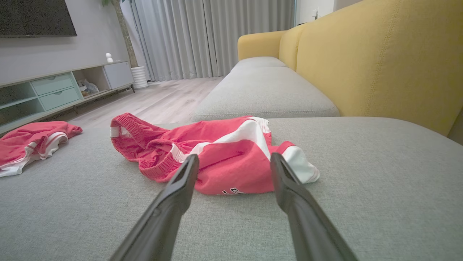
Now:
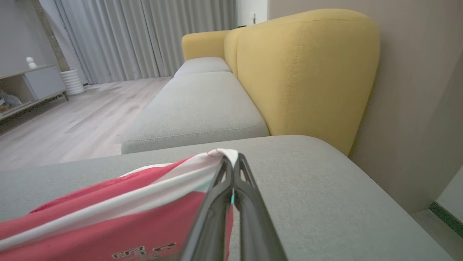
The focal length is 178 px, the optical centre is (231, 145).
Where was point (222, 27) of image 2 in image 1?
[278, 29]
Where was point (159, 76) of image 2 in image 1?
[212, 76]
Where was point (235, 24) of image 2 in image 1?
[291, 25]
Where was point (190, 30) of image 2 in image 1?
[245, 33]
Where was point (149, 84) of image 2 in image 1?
[203, 83]
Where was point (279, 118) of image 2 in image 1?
[358, 102]
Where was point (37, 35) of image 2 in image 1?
[115, 35]
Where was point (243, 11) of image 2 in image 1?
[302, 11]
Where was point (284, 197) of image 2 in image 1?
[394, 161]
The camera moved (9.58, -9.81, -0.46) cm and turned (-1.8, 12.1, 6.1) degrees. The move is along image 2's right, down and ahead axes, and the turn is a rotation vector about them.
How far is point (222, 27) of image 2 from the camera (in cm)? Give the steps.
In image 1: (278, 29)
Lens distortion: small
With the camera's turn undone = (278, 29) rotated by (1.8, -12.1, -6.1) degrees = (227, 22)
Shift in x = 227 - 222 = 5 px, too small to triangulate
Estimated depth ≈ 318.1 cm
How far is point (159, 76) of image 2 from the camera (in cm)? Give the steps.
In image 1: (212, 76)
Lens distortion: small
With the camera's turn undone = (212, 76) rotated by (1.8, -12.1, -6.1) degrees = (164, 70)
Shift in y = 70 - 76 = -6 px, too small to triangulate
Estimated depth ≈ 345.8 cm
